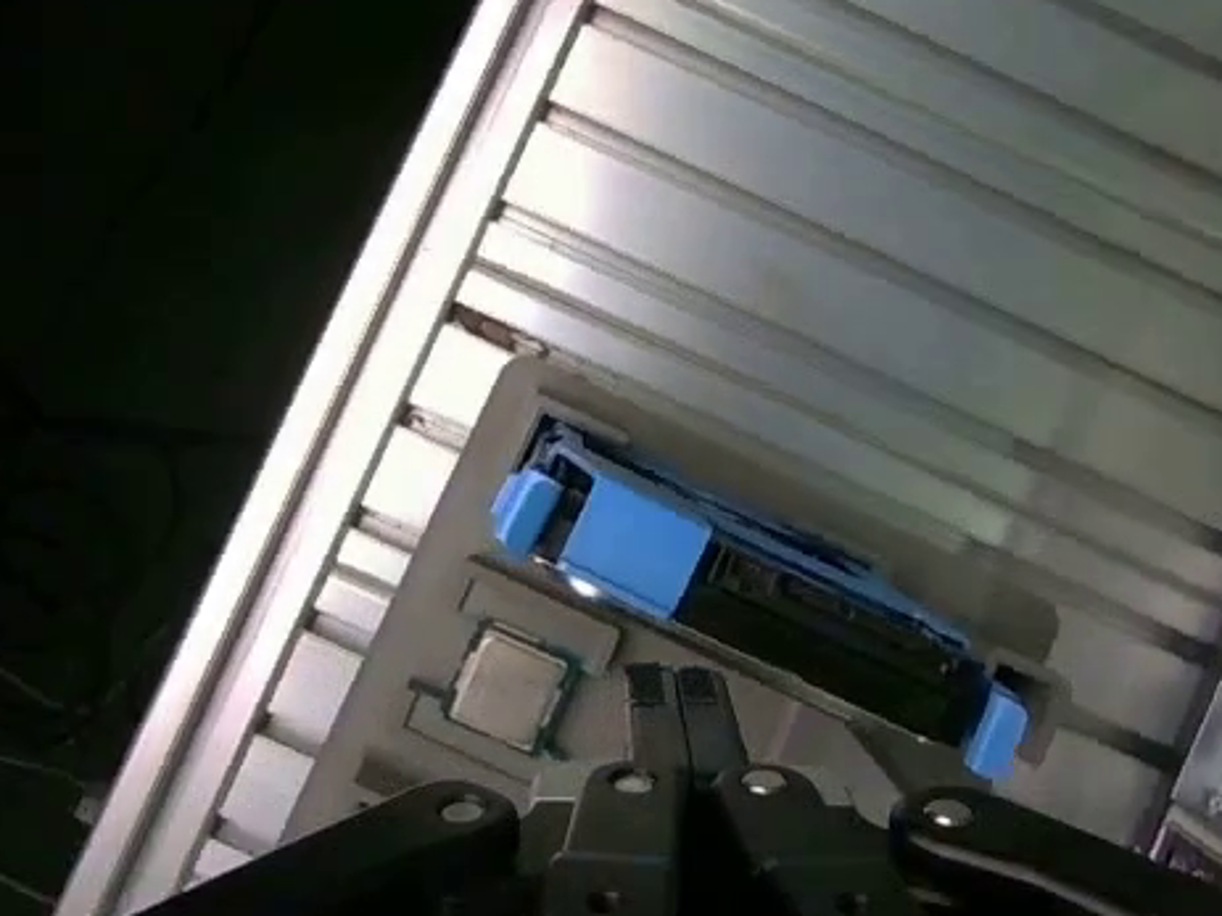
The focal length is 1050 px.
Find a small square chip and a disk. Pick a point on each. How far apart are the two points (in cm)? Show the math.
Small square chip: at (513, 685), depth ≈ 35.0 cm
Disk: at (803, 600), depth ≈ 21.9 cm
Offset in the image plane ≈ 9.6 cm
Depth offset = 35.0 − 21.9 = 13.1 cm
Distance = √(offset in the image plane² + depth offset²) = √(9.6² + 13.1²) = 16.2 cm
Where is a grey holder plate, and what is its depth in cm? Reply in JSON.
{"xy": [428, 579], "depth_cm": 36.2}
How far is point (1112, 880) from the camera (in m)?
0.094
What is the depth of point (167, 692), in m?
0.366
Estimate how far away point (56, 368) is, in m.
1.194
